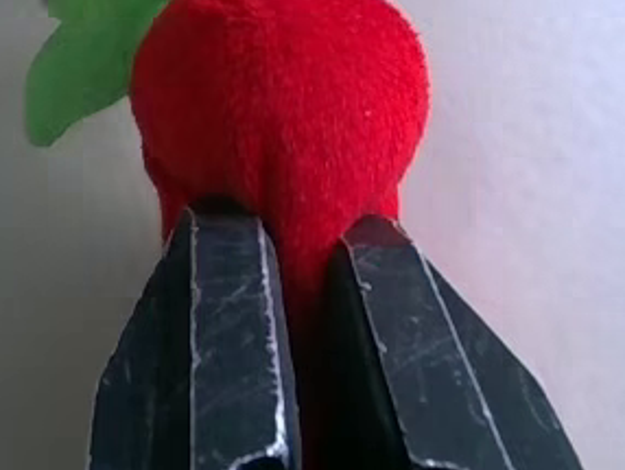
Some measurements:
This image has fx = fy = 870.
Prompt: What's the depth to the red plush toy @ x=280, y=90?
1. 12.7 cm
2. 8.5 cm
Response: 2. 8.5 cm

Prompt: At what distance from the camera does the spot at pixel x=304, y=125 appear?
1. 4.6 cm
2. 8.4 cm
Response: 2. 8.4 cm

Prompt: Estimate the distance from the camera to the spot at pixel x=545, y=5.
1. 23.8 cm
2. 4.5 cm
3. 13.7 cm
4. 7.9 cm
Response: 3. 13.7 cm

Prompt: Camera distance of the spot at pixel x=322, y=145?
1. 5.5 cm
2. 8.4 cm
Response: 2. 8.4 cm

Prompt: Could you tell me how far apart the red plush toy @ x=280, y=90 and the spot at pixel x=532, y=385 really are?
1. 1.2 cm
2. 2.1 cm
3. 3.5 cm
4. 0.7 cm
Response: 3. 3.5 cm

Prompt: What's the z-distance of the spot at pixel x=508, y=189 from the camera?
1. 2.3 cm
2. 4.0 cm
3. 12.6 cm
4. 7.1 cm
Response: 3. 12.6 cm

